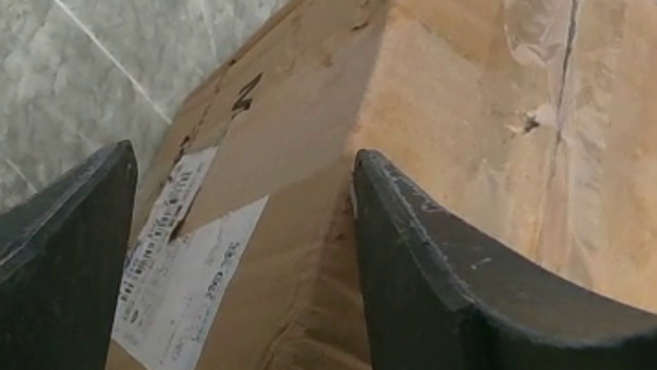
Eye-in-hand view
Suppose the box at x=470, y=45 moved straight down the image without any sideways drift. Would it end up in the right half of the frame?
yes

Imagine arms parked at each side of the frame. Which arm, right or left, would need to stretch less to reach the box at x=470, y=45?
right

